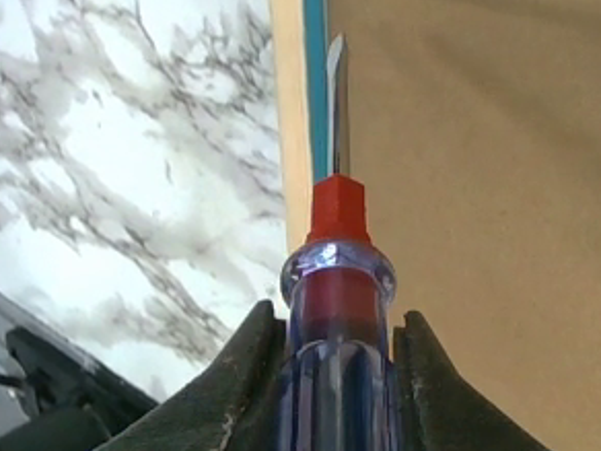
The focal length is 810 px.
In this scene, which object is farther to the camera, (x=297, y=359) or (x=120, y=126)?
(x=120, y=126)

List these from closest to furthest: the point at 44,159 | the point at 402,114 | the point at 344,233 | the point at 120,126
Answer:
the point at 344,233
the point at 402,114
the point at 120,126
the point at 44,159

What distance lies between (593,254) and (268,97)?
0.445 ft

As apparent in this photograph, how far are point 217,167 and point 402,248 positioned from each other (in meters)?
0.102

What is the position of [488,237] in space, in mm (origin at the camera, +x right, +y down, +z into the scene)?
(56, 4, 236)

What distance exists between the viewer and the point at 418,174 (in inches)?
9.72

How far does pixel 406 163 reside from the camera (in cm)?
24.9

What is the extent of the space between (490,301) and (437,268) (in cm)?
2.1

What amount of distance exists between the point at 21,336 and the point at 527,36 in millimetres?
415

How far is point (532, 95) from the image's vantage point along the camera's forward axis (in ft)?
0.685

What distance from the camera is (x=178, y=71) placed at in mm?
329

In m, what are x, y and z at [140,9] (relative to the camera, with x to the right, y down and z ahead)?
(-0.063, -0.087, 0.331)

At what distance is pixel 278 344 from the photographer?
123 millimetres

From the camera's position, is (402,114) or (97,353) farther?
(97,353)

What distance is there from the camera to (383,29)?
237mm

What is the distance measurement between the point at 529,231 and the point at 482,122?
0.111ft

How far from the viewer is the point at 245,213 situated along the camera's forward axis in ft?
1.084

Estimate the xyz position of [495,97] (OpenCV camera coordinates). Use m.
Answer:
(0.053, -0.035, 0.218)

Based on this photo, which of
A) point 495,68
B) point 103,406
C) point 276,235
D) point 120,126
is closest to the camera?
point 495,68

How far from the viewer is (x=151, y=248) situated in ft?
1.286

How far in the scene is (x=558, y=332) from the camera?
0.752 ft

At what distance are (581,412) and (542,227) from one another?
5.9 cm

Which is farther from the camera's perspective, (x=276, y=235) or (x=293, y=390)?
(x=276, y=235)
